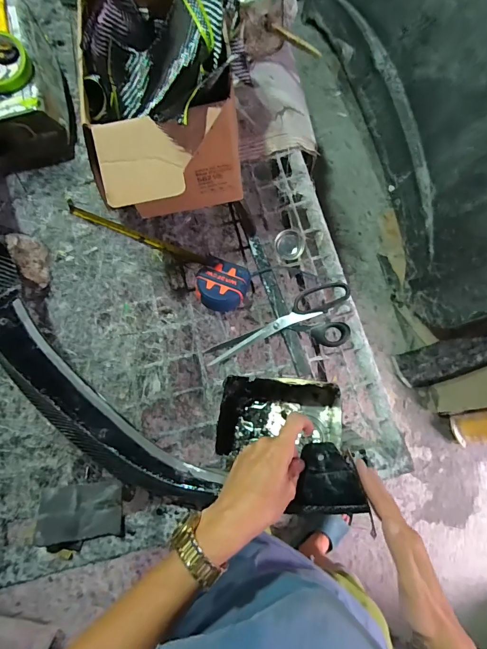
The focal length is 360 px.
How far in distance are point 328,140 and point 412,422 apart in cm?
126.1

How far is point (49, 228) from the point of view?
0.65 metres

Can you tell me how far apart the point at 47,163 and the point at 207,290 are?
17.33 inches

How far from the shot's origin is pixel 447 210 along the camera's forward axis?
3.762 feet

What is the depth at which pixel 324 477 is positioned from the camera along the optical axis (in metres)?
0.42

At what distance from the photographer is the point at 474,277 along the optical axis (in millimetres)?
1087

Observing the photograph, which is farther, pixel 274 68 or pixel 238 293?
pixel 274 68

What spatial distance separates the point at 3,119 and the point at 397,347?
134.3 centimetres

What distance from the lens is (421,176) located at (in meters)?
1.24

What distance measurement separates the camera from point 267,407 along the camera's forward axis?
525 millimetres

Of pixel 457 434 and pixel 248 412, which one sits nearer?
pixel 248 412

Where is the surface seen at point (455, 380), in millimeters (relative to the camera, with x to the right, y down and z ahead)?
(744, 195, 1248)

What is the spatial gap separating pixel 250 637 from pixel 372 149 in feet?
5.40

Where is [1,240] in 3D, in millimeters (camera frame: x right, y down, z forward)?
(-362, -126, 532)

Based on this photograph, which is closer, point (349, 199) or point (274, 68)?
point (274, 68)

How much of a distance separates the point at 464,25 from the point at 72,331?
1466 mm

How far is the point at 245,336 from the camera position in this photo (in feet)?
1.87

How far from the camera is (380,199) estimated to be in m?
1.48

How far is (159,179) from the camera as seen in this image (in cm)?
43.2

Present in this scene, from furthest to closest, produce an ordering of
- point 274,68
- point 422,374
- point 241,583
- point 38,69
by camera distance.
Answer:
1. point 422,374
2. point 274,68
3. point 38,69
4. point 241,583

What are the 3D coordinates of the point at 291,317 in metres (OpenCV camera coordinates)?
(0.074, -0.011, 0.552)

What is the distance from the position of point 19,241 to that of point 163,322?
25.6 centimetres

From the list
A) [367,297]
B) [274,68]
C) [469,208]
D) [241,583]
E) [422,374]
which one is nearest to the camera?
[241,583]
